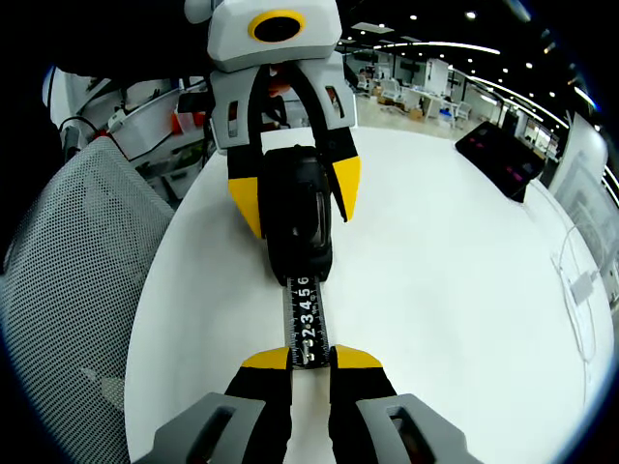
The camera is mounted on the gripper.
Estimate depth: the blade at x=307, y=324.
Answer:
Somewhere near 12.6 centimeters.
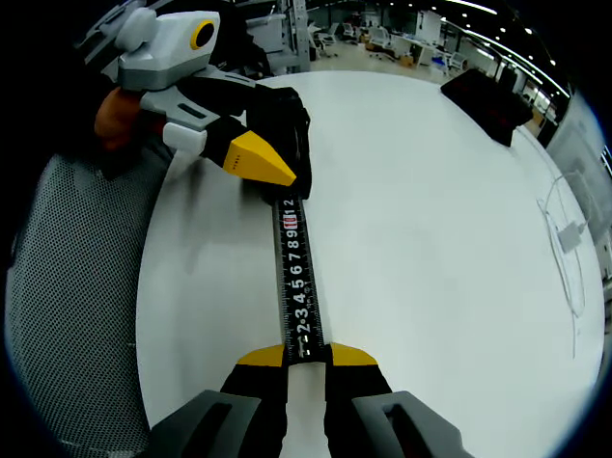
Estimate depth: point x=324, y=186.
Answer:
Somewhere near 19.1 centimeters.
